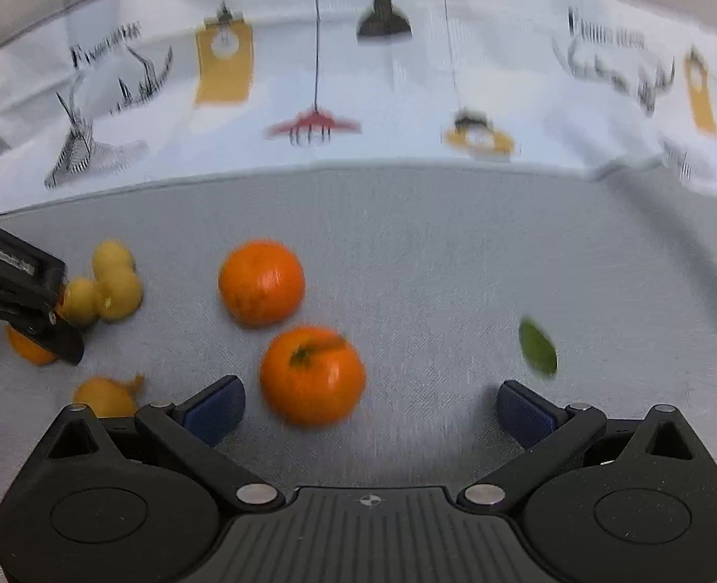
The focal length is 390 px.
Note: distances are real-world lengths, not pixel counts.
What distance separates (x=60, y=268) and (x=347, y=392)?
12.1 centimetres

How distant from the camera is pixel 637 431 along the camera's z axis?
6.7 centimetres

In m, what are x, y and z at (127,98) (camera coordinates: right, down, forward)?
(-0.252, -0.207, 0.326)

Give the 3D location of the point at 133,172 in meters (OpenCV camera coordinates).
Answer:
(-0.187, -0.098, 0.271)

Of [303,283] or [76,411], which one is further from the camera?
[303,283]

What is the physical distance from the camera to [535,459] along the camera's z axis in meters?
0.07

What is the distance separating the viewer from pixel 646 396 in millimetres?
136

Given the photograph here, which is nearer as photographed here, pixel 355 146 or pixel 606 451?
pixel 606 451

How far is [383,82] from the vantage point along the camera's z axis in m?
0.34

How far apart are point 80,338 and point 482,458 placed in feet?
0.64

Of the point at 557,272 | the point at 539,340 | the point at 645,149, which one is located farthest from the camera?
the point at 645,149

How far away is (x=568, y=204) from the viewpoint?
0.23 metres

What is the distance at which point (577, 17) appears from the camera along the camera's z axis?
325mm

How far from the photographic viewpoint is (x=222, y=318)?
176 mm

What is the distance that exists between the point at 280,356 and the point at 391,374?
0.05 meters

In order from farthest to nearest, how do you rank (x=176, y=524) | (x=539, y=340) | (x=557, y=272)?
(x=557, y=272)
(x=539, y=340)
(x=176, y=524)

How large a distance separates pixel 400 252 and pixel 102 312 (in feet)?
0.53

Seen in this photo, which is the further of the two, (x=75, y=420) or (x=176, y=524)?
(x=75, y=420)

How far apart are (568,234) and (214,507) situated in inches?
8.91

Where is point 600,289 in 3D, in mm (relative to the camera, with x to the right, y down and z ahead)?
(129, -1, 179)

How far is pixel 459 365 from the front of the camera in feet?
0.51

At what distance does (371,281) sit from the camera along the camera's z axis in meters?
0.19

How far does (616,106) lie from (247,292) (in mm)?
381
